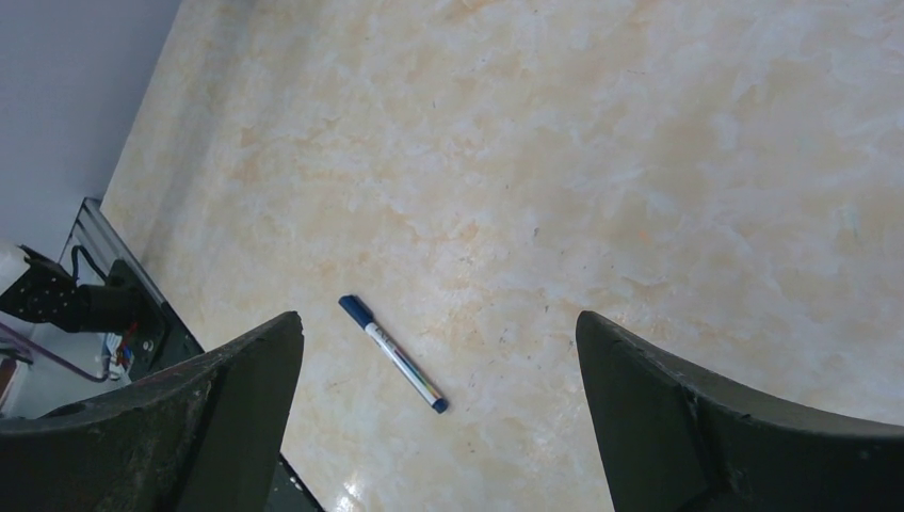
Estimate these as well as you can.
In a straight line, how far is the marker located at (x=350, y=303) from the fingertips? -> 28.0 centimetres
